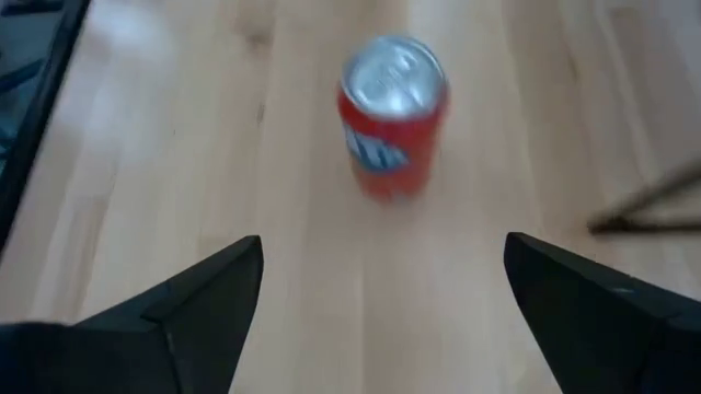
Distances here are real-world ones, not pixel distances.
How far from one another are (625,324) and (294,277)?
0.24 meters

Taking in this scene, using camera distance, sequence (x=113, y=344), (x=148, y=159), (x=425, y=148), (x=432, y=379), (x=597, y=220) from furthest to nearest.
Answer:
1. (x=148, y=159)
2. (x=597, y=220)
3. (x=432, y=379)
4. (x=425, y=148)
5. (x=113, y=344)

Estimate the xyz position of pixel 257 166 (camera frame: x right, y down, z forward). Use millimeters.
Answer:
(-83, -27, 321)

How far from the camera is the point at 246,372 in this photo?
0.861 feet

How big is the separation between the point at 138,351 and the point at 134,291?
0.29m

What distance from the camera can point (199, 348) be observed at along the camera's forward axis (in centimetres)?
7.1

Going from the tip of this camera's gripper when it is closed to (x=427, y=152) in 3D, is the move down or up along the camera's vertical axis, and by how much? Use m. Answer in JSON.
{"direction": "up", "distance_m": 0.046}

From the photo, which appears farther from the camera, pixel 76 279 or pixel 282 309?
pixel 76 279

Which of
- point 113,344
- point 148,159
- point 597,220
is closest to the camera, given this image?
point 113,344

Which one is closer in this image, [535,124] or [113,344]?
[113,344]

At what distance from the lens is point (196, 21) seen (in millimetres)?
395

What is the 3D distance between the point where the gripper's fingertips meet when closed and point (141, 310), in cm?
6.6

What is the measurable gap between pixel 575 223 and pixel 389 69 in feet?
0.64

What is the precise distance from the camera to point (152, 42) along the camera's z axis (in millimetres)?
392

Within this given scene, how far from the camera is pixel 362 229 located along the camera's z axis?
0.954ft

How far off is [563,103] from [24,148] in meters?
0.52

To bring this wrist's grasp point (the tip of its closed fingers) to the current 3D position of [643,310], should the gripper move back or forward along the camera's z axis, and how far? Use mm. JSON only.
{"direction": "back", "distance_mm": 47}

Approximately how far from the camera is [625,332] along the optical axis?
65mm

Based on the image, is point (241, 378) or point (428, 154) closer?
point (428, 154)

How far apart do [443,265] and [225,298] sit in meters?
0.22

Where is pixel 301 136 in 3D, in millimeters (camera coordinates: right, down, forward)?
(-44, -56, 327)

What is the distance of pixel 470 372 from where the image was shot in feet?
0.81

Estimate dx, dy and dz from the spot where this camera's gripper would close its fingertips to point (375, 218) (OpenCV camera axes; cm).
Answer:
(1.0, -0.1, 18.4)

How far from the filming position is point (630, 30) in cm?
32.8

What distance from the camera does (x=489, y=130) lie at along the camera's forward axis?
0.31m

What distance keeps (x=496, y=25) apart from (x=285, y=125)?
0.750ft

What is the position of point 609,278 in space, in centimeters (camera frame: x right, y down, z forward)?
(5.5, 1.7, 7.5)
